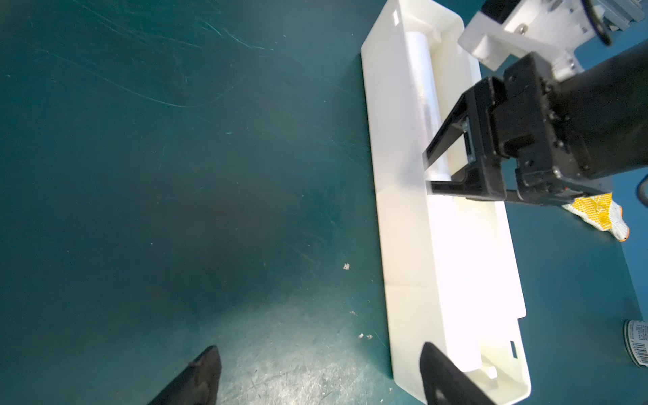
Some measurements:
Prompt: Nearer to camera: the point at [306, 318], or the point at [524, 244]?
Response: the point at [306, 318]

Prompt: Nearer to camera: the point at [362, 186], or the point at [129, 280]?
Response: the point at [129, 280]

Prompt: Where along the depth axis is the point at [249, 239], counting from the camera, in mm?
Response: 181 mm

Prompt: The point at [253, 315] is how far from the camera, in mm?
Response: 173 mm

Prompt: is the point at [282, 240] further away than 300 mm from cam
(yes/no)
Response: no

